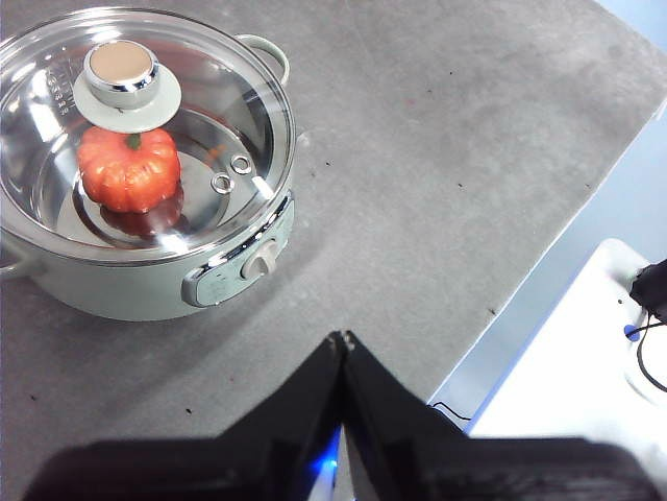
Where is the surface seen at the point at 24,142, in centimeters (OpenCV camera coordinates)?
(-25.2, -8.7, 37.9)

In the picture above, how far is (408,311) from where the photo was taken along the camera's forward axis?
1.604 ft

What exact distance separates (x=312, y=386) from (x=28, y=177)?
37.3cm

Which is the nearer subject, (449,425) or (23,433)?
(449,425)

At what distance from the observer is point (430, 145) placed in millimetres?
594

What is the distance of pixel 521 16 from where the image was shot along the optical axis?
745mm

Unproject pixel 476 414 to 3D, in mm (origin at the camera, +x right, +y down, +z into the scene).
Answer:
(131, 157, 456)

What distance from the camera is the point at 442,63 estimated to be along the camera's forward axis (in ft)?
2.182

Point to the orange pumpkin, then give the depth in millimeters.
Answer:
[128, 168], 383 millimeters

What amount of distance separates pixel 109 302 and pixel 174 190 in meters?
0.113

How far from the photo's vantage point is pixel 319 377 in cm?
10.0

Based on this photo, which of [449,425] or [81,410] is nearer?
[449,425]

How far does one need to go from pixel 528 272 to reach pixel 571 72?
0.361 metres

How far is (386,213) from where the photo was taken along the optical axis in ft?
1.764

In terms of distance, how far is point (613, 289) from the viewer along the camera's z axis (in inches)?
21.50

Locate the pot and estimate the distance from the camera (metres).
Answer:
(147, 282), 0.348 metres

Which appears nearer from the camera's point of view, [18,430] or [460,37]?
[18,430]

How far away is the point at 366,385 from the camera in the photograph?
97 millimetres

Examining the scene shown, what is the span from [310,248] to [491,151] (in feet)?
0.920
